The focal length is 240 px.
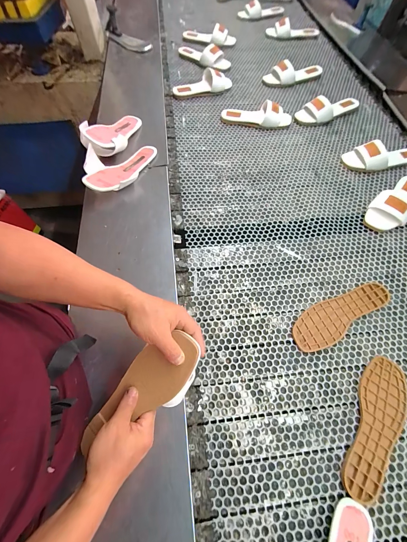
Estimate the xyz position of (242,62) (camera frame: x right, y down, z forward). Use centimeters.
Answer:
(18.4, -99.0, 113.5)

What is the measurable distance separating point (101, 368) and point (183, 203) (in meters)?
0.475

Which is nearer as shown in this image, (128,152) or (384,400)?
(384,400)

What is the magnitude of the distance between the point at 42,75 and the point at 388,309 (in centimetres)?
149.1

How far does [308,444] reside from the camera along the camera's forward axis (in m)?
0.441

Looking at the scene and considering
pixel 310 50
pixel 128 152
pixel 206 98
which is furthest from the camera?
pixel 310 50

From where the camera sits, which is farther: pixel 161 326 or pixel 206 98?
pixel 206 98

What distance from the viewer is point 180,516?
37.7 centimetres

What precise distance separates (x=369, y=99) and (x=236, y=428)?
1275 millimetres

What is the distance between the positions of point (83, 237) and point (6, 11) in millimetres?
897

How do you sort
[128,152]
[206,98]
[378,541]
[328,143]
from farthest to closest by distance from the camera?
1. [206,98]
2. [328,143]
3. [128,152]
4. [378,541]

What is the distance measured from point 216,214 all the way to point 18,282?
0.500m

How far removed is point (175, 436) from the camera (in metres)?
0.418

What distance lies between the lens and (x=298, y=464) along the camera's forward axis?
428mm

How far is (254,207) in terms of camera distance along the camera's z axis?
70.4cm

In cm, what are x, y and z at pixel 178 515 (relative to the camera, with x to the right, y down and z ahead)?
(-3.9, 38.7, 37.9)

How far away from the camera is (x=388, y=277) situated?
0.596 meters

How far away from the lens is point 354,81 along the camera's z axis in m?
1.044

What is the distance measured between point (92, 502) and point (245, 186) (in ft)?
2.478

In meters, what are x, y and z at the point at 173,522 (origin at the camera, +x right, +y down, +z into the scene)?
(-0.046, 0.395, 0.376)

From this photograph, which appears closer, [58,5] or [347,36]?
[58,5]

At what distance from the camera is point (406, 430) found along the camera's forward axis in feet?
1.486

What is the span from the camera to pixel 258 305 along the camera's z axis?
0.564 meters
